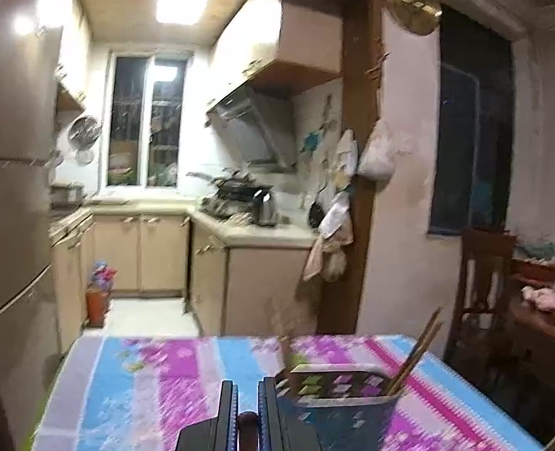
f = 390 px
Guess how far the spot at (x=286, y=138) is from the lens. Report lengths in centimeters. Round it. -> 251 cm
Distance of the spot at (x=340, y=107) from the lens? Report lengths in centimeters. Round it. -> 194 cm
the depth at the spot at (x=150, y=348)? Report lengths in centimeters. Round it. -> 71 cm
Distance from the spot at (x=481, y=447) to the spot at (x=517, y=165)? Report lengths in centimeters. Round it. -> 227 cm
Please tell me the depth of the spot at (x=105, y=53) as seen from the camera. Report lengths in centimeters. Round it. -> 314 cm
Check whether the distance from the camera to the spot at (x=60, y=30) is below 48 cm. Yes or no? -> no
